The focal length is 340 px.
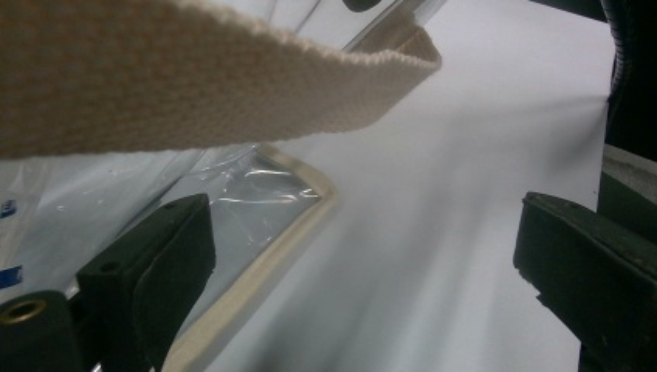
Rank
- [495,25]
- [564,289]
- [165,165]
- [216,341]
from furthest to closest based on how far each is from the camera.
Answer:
[495,25], [165,165], [216,341], [564,289]

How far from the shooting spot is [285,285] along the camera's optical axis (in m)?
0.16

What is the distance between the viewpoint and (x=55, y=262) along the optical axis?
14.9cm

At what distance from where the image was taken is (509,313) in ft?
0.54

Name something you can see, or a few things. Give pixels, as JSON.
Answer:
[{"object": "clear plastic bag", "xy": [48, 217]}]

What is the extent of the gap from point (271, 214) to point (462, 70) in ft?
0.85

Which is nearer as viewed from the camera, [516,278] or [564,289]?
[564,289]

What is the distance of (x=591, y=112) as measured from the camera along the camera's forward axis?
312mm

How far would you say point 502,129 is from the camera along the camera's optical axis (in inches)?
10.76

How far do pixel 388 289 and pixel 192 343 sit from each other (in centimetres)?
9.0

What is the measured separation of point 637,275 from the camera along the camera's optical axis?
62 mm

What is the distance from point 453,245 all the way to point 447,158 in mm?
74

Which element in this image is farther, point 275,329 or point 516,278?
point 516,278

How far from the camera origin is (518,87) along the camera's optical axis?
0.33 m

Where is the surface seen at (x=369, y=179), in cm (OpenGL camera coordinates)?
(2.6, 0.5, -21.6)

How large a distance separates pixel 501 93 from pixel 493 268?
19.8cm

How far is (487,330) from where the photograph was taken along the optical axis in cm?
15.8

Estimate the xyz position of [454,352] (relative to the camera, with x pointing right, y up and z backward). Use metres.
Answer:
(0.056, -0.074, -0.149)
